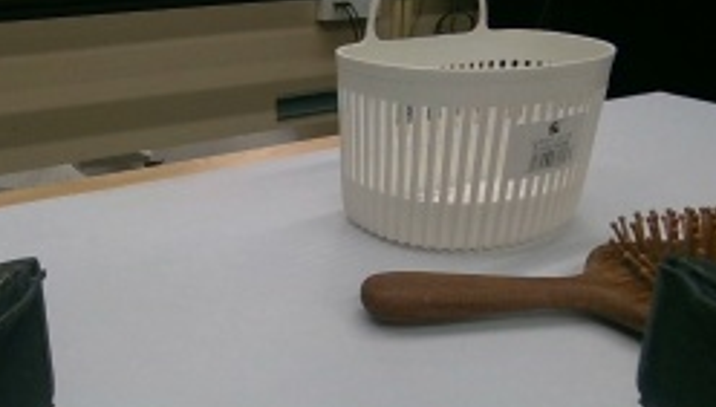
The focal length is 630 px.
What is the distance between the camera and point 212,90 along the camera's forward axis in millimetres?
1553

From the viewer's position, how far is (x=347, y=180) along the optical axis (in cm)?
37.7

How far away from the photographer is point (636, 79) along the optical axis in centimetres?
124.1

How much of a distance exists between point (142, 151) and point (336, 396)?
1.39 metres

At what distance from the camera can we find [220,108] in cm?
158.5

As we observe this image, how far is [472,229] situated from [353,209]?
7.1 cm

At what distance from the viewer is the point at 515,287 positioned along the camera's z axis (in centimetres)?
29.0

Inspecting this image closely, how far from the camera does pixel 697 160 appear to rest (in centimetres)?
51.3

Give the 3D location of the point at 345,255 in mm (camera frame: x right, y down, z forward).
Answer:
(-8, 29, 352)

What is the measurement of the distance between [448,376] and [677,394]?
0.569 feet

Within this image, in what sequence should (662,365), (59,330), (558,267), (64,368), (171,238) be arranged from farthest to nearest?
(171,238) > (558,267) > (59,330) > (64,368) > (662,365)

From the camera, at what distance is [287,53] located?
163.2cm

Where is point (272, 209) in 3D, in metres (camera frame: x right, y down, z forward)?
(-0.057, 0.004, 0.413)

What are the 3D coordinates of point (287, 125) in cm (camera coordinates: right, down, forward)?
(-19.5, -20.8, 169.6)

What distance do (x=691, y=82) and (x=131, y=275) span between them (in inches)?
42.58

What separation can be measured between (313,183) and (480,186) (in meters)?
0.15

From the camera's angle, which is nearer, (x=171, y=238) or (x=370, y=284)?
(x=370, y=284)

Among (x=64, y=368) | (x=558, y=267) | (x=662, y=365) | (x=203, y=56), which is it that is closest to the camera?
(x=662, y=365)

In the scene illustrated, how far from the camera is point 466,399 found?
9.48 inches

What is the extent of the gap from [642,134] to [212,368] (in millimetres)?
464

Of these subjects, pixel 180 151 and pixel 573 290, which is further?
pixel 180 151

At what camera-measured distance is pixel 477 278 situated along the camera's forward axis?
292 mm

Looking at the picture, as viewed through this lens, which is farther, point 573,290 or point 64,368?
point 573,290
